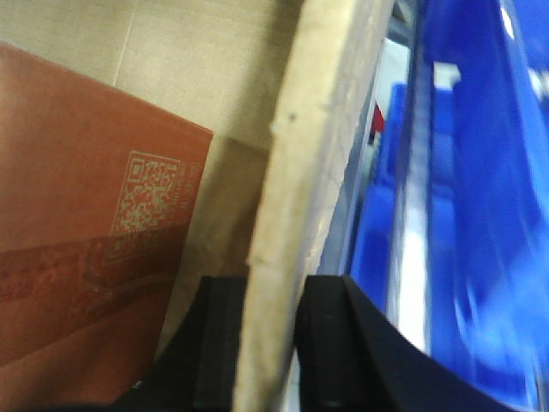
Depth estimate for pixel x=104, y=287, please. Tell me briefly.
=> Its depth is about 0.215m.
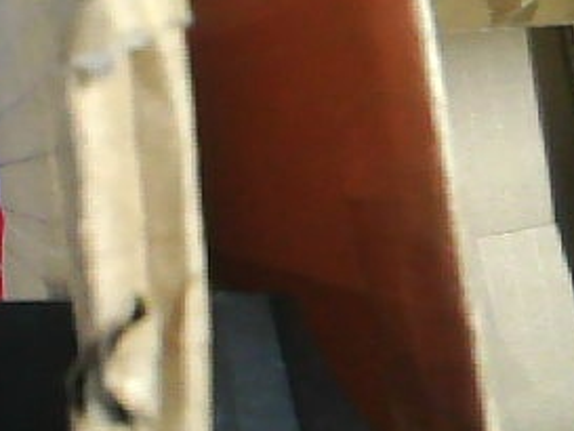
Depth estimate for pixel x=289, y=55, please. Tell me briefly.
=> Its depth is about 0.140m.
